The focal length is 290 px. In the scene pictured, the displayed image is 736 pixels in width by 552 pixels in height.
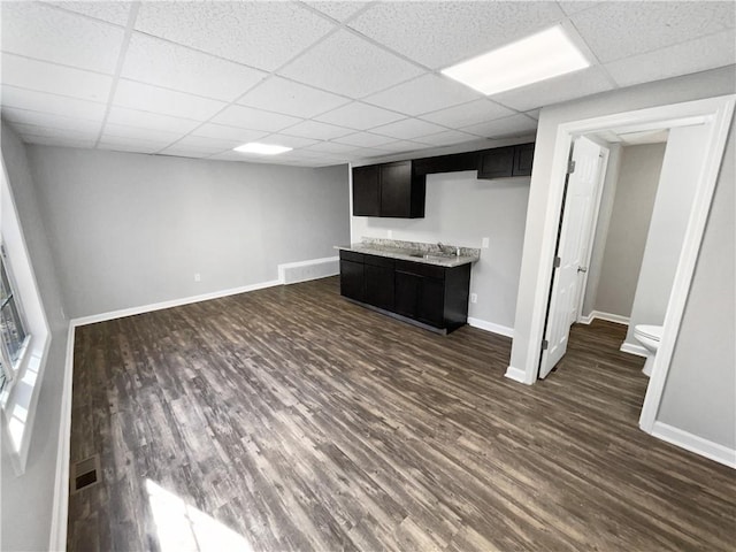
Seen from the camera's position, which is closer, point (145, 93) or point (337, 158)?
point (145, 93)

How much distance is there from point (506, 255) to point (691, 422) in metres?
2.09

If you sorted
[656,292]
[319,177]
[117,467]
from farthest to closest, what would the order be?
[319,177], [656,292], [117,467]

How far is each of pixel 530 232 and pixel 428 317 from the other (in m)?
1.71

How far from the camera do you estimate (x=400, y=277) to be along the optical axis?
4102mm

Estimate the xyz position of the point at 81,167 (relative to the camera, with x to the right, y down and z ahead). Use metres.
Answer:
(-3.71, -1.41, 3.80)

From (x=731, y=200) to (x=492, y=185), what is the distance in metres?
2.08

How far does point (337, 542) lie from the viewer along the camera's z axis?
1446 millimetres

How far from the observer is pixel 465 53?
4.70 feet

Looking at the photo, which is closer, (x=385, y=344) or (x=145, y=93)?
(x=145, y=93)

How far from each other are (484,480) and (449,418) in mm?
548

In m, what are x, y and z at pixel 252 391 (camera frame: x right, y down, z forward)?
(-1.04, 1.04, 2.65)

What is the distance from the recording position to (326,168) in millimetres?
6480

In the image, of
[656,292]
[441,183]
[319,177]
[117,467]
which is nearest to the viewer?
[117,467]

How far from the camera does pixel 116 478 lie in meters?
1.78

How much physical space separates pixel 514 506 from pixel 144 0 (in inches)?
110

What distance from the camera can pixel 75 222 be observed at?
151 inches

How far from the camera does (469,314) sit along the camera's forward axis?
4066 mm

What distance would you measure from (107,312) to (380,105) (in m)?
4.70

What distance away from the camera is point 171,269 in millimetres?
4730

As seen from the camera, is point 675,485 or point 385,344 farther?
point 385,344

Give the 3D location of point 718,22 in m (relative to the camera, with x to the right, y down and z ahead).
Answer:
(1.41, -1.02, 1.18)

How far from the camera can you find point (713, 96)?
1643 mm
